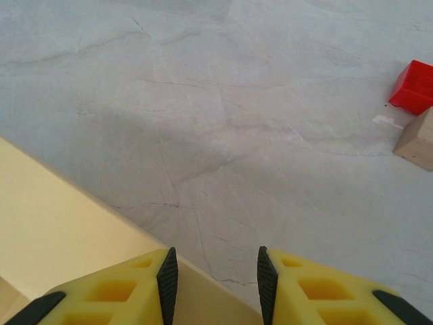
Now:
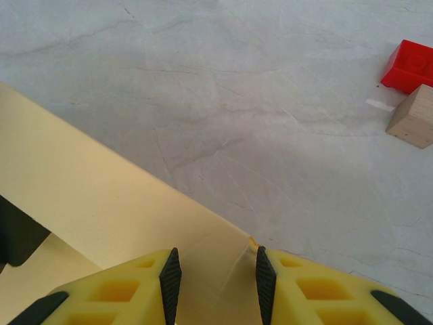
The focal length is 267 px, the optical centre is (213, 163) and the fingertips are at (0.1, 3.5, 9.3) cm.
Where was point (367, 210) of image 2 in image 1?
[372, 233]
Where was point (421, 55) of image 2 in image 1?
[430, 76]
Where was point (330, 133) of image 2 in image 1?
[336, 151]
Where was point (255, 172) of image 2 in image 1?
[259, 189]
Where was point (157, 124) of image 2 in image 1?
[162, 137]
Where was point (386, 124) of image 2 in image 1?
[394, 144]
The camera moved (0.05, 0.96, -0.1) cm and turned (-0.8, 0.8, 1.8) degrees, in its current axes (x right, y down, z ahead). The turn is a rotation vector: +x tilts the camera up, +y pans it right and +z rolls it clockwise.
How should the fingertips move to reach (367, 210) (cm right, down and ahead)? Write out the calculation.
In image 1: (372, 233)
Lens distortion: small
Without the rotation = (372, 233) rotated by (0.8, -0.8, -1.8) degrees = (368, 224)
Parallax in y = 224 - 210 = 14 px
Pixels from centre = 224 - 163 = 61 px
Depth = (focal length · move down - pixels from centre · move ahead) / parallax = (267 · 0.96 - 61 · (-0.1)) / 14 = (256.32 - (-6.1)) / 14 = 262.42 / 14 = 18.7 cm
Right of the camera ≈ 10.9 cm
Down from the camera ≈ 3.4 cm
From the fingertips = (right, down, depth) - fingertips = (10.9, 3.4, 18.7) - (0.1, 3.5, 9.3) = (10.8, -0.1, 9.4) cm
Would closing now pinch that exact spot? no
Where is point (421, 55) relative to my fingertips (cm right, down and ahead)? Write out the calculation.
In image 1: (430, 76)
Lens distortion: small, but the parallax is too slight for a reliable depth
Depth by eye ≈ 20.7 cm
Right of the camera ≈ 16.3 cm
Down from the camera ≈ -8.5 cm
From the fingertips = (right, down, depth) - fingertips = (16.3, -8.5, 20.7) - (0.1, 3.5, 9.3) = (16.2, -12.0, 11.4) cm
Would closing now pinch that exact spot? no
